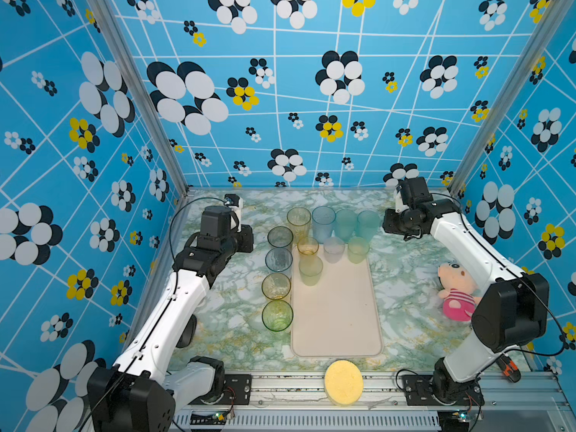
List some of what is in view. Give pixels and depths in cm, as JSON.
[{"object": "tall green-teal glass", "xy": [365, 227], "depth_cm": 99.0}, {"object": "tall amber glass", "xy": [299, 225], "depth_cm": 93.3}, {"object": "pale pink rectangular tray", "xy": [330, 321], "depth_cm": 85.8}]
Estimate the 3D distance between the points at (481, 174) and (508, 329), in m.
0.797
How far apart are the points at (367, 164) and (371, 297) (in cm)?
54.8
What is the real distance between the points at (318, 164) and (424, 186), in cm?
56.4
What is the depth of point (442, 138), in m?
1.070
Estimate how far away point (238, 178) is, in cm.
123.9
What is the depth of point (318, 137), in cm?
107.8
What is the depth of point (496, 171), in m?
1.008
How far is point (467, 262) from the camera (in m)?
0.533
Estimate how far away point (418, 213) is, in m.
0.631
